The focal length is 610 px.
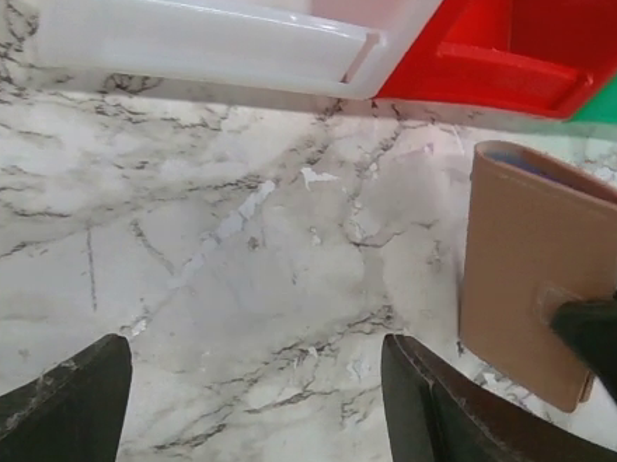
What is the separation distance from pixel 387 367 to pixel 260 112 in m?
0.13

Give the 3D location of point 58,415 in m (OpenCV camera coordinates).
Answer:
(-0.040, 0.030, 0.095)

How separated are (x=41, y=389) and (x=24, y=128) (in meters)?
0.12

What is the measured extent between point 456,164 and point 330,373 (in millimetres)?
121

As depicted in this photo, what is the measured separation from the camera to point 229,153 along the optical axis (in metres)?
0.24

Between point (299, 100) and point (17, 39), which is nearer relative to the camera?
point (17, 39)

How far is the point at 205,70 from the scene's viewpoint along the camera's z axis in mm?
203

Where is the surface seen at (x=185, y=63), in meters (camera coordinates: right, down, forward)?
(-0.039, -0.053, 0.196)

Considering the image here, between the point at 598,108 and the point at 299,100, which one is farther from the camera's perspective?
the point at 598,108

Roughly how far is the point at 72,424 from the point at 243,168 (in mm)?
151

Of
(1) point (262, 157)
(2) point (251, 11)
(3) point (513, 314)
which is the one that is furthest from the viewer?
(3) point (513, 314)

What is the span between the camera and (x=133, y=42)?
0.18 meters

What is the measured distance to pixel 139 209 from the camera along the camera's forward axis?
218 mm

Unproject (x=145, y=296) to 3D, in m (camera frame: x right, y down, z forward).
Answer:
(-0.060, 0.024, 0.221)

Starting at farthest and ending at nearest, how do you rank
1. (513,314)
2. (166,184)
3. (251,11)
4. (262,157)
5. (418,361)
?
1. (513,314)
2. (262,157)
3. (166,184)
4. (251,11)
5. (418,361)

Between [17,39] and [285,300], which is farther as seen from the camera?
[285,300]

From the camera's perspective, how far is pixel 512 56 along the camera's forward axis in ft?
0.83

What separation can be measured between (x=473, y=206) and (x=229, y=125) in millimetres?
115

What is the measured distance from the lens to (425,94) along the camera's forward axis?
0.25 metres

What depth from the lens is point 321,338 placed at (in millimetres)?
268

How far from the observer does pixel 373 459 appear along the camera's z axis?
11.49 inches

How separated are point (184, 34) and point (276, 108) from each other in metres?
0.07

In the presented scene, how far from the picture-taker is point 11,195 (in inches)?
7.63
